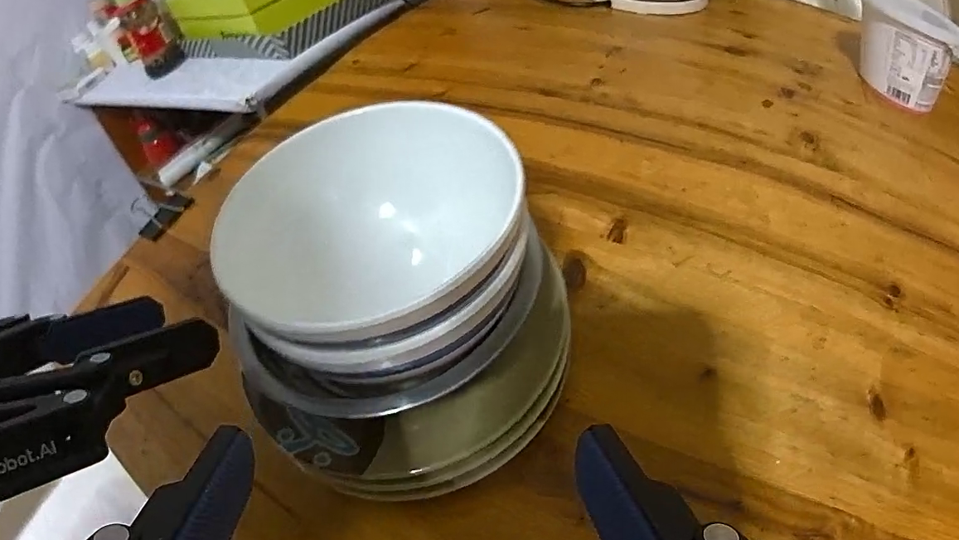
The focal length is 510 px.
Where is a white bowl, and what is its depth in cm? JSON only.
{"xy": [377, 216], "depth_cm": 21.0}
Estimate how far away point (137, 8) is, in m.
0.592
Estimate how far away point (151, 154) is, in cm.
99.2
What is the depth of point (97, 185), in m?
1.019
